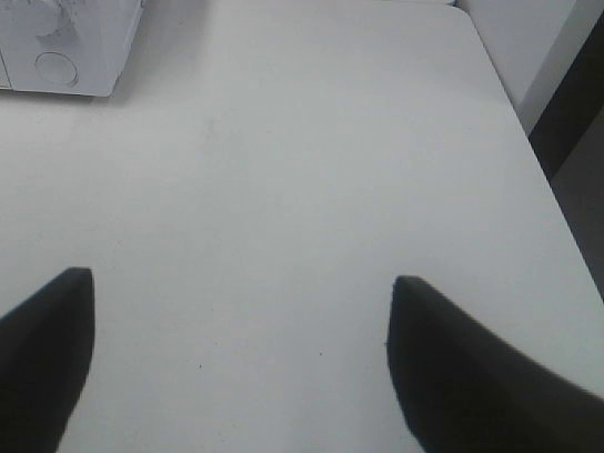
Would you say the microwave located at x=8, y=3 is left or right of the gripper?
left

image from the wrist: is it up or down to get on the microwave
up

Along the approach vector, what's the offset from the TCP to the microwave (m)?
approximately 0.375 m

